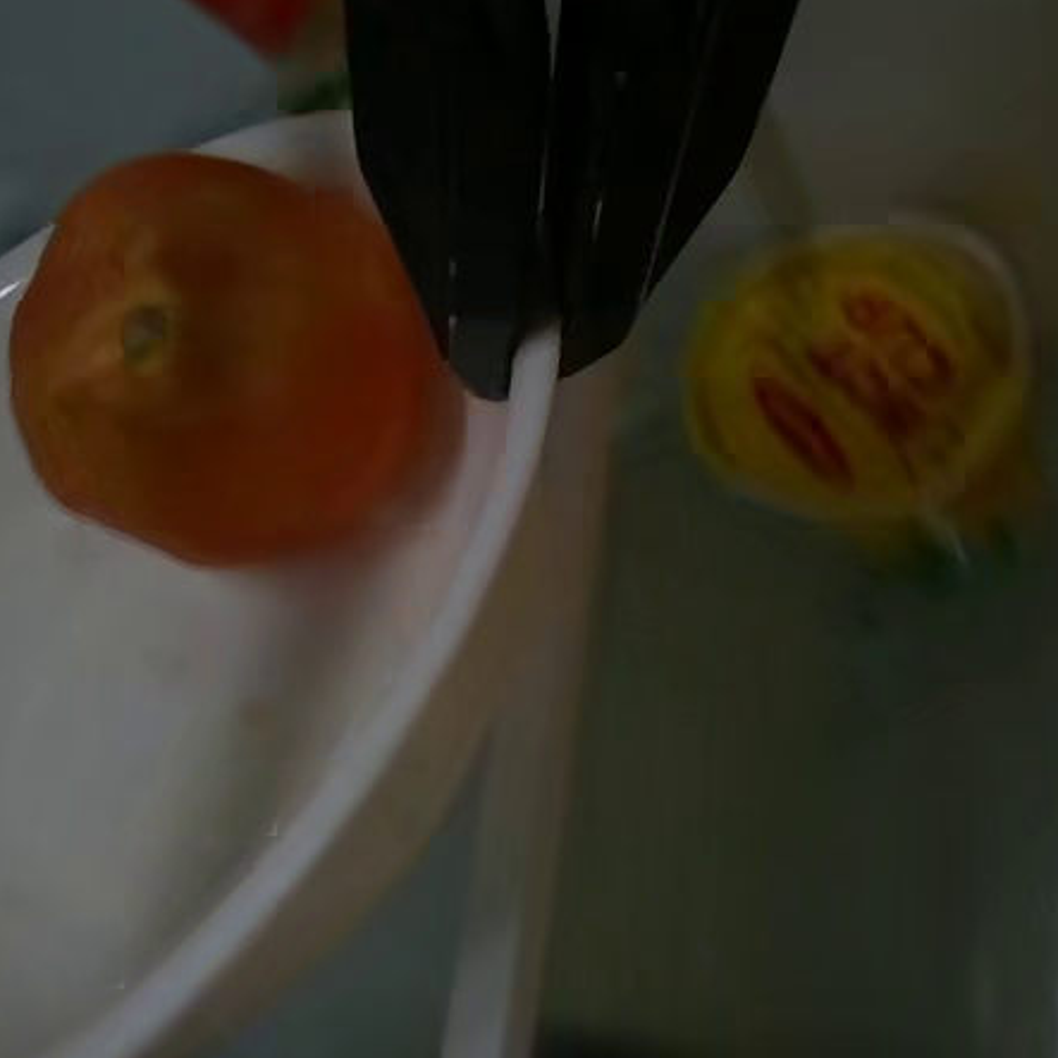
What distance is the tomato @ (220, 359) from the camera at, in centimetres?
Looks like 11.8cm.
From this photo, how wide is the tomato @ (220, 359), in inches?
Maybe 2.3in.
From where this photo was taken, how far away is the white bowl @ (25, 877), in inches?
I'd estimate 6.0in.
